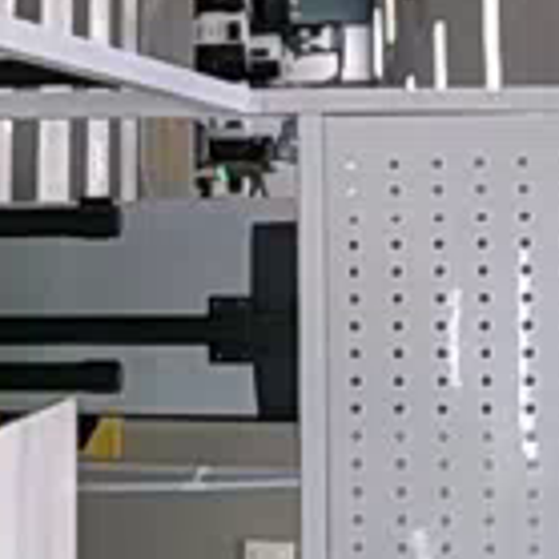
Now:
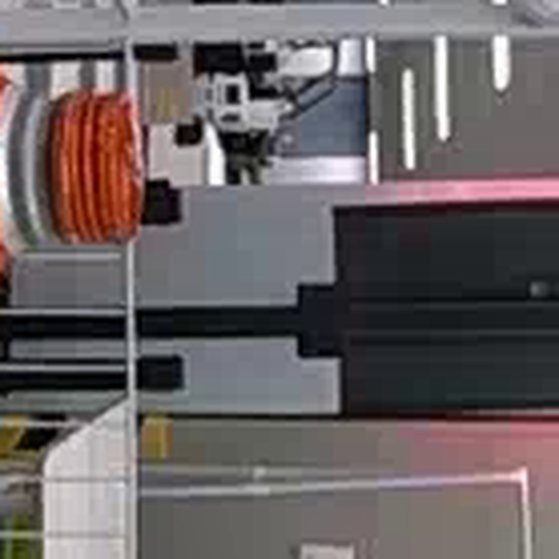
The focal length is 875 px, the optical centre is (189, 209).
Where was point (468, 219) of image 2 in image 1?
hidden
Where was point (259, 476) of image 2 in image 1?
[201, 474]
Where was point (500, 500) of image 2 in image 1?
hidden
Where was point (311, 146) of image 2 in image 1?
hidden
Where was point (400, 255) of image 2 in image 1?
hidden
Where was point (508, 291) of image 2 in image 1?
hidden
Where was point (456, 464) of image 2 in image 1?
hidden
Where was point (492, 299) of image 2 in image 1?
hidden
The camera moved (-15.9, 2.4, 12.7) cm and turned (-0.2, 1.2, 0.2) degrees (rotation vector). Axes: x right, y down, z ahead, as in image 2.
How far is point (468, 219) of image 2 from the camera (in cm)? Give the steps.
Same point in image 1: hidden, so can't triangulate
Estimated depth ~ 134.7 cm
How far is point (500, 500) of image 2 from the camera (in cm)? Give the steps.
Same point in image 1: hidden, so can't triangulate
Estimated depth ~ 191.7 cm
